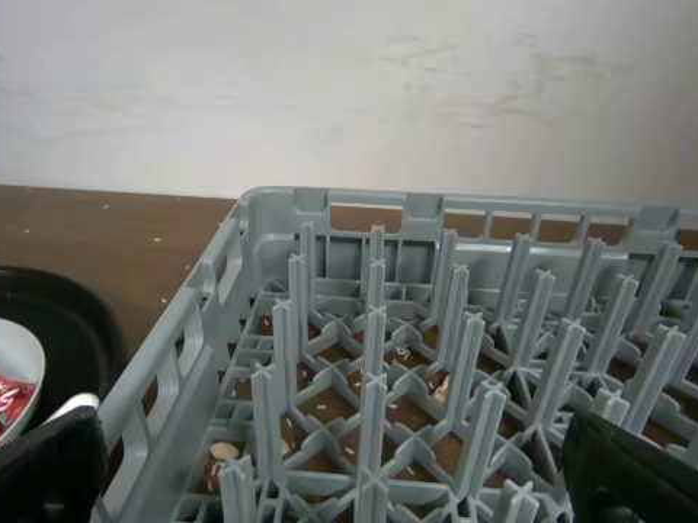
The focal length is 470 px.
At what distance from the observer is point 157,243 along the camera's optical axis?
0.521m

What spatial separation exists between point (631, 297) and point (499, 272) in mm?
126

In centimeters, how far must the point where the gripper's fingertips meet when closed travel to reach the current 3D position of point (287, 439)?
21.5

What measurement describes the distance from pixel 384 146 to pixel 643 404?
407mm

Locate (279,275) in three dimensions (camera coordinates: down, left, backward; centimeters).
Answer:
(1.3, 6.4, -43.6)

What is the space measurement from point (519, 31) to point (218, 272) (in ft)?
1.393

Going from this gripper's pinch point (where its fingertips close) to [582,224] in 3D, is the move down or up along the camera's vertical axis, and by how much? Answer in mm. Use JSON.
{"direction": "up", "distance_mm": 66}

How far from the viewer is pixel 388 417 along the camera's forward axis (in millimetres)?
312

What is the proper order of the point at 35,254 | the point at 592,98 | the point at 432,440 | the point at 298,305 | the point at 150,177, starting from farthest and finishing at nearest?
the point at 150,177
the point at 592,98
the point at 35,254
the point at 298,305
the point at 432,440

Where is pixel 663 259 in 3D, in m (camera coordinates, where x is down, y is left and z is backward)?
(-0.002, -0.234, -0.359)

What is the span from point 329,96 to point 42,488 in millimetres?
552

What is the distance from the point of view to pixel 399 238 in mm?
420

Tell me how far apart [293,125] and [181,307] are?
1.296 ft

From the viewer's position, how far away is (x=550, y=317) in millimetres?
402

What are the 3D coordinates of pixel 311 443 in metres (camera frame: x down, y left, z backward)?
(0.107, 0.022, -0.276)

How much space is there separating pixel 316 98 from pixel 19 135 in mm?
418

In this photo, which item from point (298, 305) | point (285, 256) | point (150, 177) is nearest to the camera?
point (298, 305)

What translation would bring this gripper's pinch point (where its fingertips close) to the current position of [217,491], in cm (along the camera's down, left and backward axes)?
(9.2, 6.8, -16.1)

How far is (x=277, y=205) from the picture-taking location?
408 millimetres

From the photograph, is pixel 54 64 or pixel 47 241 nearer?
pixel 47 241

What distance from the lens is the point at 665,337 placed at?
0.862 ft

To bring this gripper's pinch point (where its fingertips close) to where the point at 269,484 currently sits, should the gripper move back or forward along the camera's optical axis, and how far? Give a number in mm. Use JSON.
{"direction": "forward", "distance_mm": 159}

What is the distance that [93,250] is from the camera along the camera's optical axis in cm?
50.2

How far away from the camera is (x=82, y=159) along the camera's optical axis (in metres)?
0.635

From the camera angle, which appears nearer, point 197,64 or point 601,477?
point 601,477

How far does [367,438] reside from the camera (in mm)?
235

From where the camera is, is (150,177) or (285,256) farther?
(150,177)
